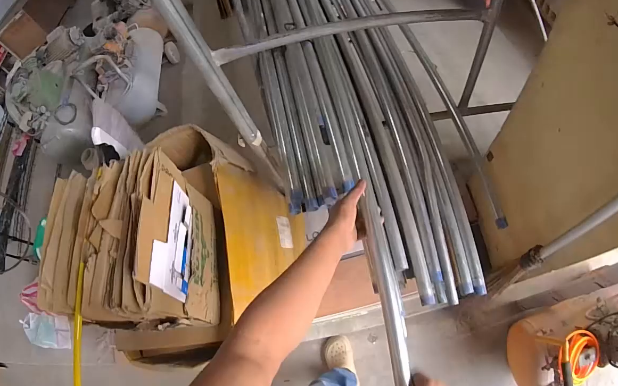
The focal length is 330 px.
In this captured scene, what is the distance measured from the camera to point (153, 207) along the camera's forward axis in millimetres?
571

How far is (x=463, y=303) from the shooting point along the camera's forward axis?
1.215 meters

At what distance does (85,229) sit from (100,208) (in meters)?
0.068

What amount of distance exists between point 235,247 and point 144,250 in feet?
1.105

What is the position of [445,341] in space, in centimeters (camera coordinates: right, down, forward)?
(60.5, 63.8, 123.5)

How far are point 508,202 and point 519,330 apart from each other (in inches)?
19.25

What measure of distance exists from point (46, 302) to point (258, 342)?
22.82 inches

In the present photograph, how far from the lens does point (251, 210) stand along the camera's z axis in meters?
0.946

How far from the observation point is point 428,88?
1433mm

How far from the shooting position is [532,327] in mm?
879

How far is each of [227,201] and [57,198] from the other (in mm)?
476

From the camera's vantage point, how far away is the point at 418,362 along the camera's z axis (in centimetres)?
130.3

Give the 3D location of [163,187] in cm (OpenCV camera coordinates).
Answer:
(-29.9, -1.7, 62.7)

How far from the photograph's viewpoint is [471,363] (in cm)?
115.7

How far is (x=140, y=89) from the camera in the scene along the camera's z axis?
4.889ft

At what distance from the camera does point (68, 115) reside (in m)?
1.398

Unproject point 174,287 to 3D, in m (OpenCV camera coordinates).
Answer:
(-0.268, 0.183, 0.589)

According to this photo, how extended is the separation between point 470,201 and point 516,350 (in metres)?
0.610
